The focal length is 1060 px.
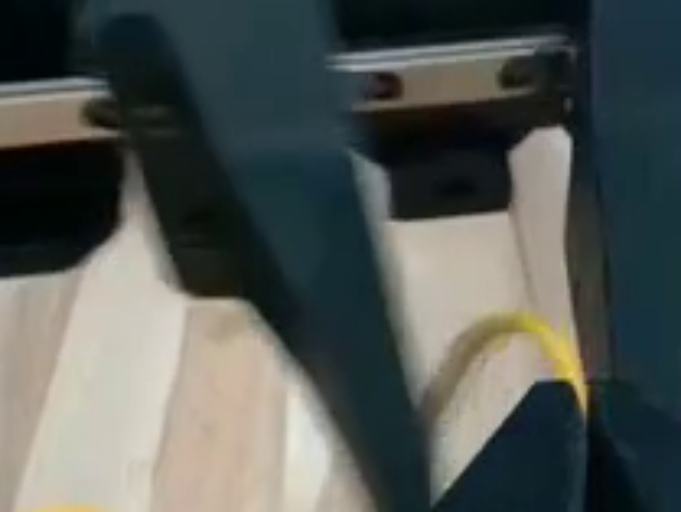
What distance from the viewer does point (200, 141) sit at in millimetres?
133

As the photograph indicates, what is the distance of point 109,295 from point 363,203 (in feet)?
1.110

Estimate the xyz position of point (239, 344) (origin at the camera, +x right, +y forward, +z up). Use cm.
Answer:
(-3.7, 41.9, -3.4)

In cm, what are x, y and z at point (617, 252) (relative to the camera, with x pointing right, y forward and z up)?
(3.3, 12.2, 0.0)

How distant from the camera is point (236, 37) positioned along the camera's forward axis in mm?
131

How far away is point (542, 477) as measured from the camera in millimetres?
80

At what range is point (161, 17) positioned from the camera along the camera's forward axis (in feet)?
0.431

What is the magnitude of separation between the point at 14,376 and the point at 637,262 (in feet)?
1.091

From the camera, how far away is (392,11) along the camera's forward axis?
15.6cm

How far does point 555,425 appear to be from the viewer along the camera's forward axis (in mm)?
91

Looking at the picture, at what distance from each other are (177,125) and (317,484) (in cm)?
23.9

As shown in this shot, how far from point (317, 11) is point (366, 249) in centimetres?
3.0

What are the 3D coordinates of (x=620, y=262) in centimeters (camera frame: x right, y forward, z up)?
(3.3, 12.1, -0.1)

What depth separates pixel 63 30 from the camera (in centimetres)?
15.7

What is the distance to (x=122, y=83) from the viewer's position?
0.137 meters

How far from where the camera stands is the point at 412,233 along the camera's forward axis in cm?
47.2
